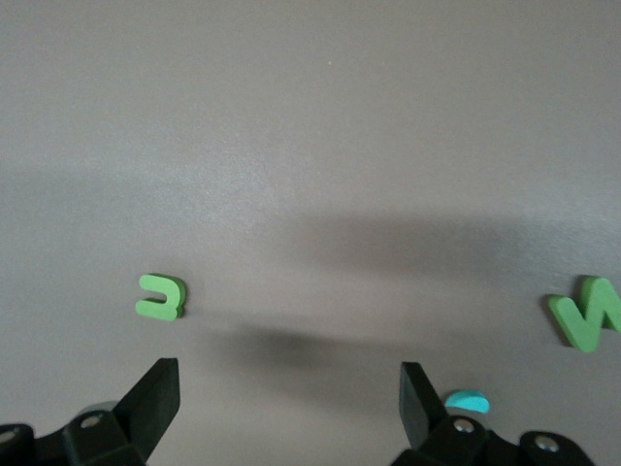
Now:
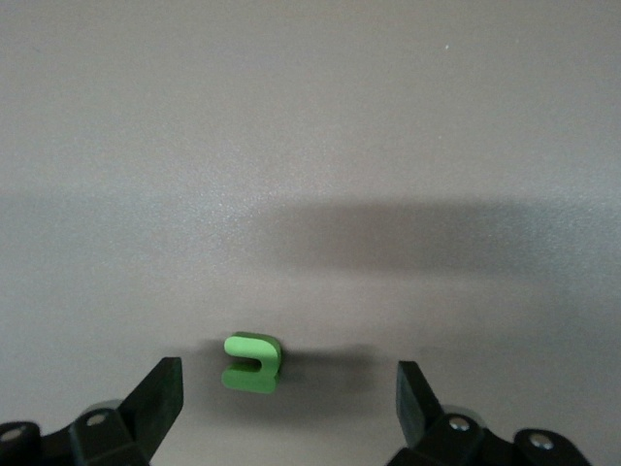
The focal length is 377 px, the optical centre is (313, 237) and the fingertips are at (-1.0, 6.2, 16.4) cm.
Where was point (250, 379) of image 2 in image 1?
[157, 308]
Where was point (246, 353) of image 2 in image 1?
[156, 288]
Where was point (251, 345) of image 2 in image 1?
[160, 282]
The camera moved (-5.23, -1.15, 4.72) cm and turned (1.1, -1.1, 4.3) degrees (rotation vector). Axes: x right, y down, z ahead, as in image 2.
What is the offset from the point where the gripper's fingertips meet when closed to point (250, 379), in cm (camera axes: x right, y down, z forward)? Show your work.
Same point in image 1: (157, 308)
Lens distortion: small
Corrected for the turn = (157, 308) rotated by (-1.1, 1.1, -4.3) degrees = (171, 326)
Parallax in x = 171 − 250 = -79 px
Pixels from centre = 171 − 313 = -142 px
Depth = (focal length × move right − pixels from centre × move ahead) ÷ parallax = (377 × (-5.23) − (-142) × 4.72) ÷ (-79) = (-1971.71 − (-670.24)) ÷ (-79) = -1301.47 ÷ (-79) = 16.5 cm
Right of the camera = (x − centre x) × depth ÷ focal length = (250 − 313) × 16.5 ÷ 377 = -2.8 cm
Down from the camera = (y − centre y) × depth ÷ focal length = (379 − 237) × 16.5 ÷ 377 = 6.2 cm
From the fingertips = (right, down, depth) − fingertips = (-2.8, 6.2, 16.5) − (-1.0, 6.2, 16.4) = (-1.8, 0.0, 0.1) cm
Between the fingers? yes
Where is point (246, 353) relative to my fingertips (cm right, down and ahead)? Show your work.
Same point in image 1: (156, 288)
Lens distortion: small
Corrected for the turn = (156, 288) rotated by (-1.1, 1.1, -4.3) degrees = (168, 306)
Parallax in x = 168 − 246 = -78 px
Pixels from centre = 168 − 313 = -145 px
Depth = (focal length × move right − pixels from centre × move ahead) ÷ parallax = (377 × (-5.23) − (-145) × 4.72) ÷ (-78) = (-1971.71 − (-684.4)) ÷ (-78) = -1287.31 ÷ (-78) = 16.5 cm
Right of the camera = (x − centre x) × depth ÷ focal length = (246 − 313) × 16.5 ÷ 377 = -2.9 cm
Down from the camera = (y − centre y) × depth ÷ focal length = (353 − 237) × 16.5 ÷ 377 = 5.1 cm
From the fingertips = (right, down, depth) − fingertips = (-2.9, 5.1, 16.5) − (-1.0, 6.2, 16.4) = (-1.9, -1.1, 0.1) cm
Between the fingers? maybe
